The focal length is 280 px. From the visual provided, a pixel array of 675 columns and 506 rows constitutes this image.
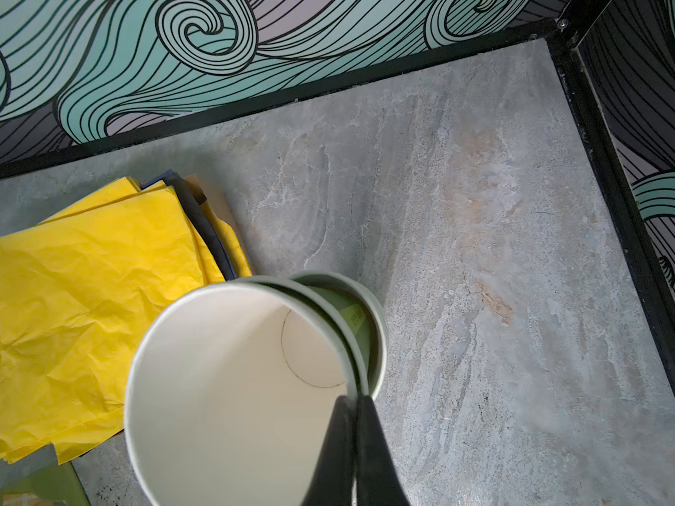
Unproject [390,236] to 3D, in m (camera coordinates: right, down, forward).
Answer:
(0.067, -0.019, 0.349)

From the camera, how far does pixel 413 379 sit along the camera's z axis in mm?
319

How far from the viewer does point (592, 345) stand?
29.4 cm

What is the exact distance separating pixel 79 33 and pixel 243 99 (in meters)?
0.181

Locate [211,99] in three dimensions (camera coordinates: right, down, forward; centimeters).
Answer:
(-18.6, -21.6, 43.4)

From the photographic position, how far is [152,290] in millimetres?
333

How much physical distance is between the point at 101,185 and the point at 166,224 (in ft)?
0.633

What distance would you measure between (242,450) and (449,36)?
49.6 cm

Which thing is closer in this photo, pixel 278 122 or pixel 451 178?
pixel 451 178

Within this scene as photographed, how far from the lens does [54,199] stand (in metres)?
0.440

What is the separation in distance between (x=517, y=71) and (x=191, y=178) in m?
0.428

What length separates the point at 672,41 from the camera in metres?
0.277

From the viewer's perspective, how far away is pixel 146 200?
0.320m

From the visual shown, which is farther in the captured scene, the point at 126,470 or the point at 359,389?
the point at 126,470

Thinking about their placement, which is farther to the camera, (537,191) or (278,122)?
(278,122)

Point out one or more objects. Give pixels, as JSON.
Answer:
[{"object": "top cup", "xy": [222, 384]}]

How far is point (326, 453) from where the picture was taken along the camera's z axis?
70 mm

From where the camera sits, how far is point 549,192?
327 millimetres
